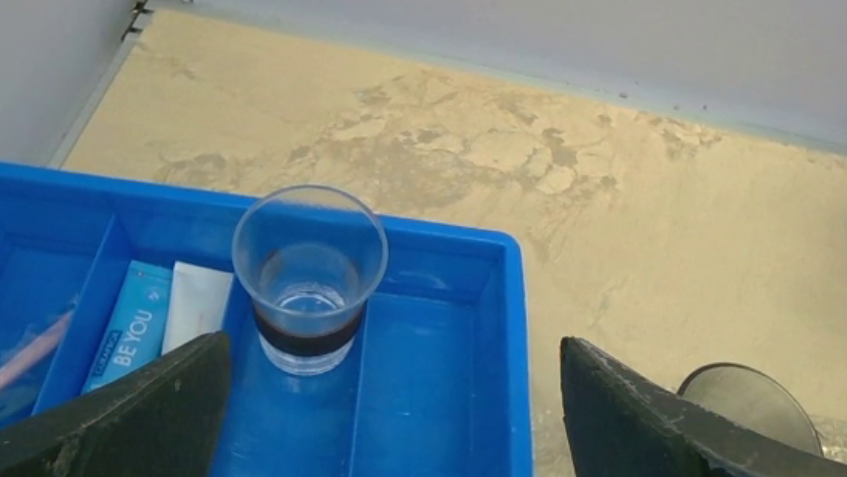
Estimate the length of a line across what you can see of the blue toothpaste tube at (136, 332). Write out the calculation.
Actual size ≈ 3.3 cm
Opposite edges: (110, 323), (161, 342)
Apparent size = √((161 − 110)² + (342 − 323)²) = 54 px
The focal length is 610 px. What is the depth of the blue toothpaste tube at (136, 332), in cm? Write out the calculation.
Depth = focal length × actual size ÷ apparent size = 610 × 3.3 ÷ 54 = 37.3 cm
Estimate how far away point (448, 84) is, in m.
0.580
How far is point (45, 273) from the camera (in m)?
0.404
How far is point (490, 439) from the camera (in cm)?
35.7
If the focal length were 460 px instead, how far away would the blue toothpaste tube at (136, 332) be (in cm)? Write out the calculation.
Depth = focal length × actual size ÷ apparent size = 460 × 3.3 ÷ 54 = 28.1 cm
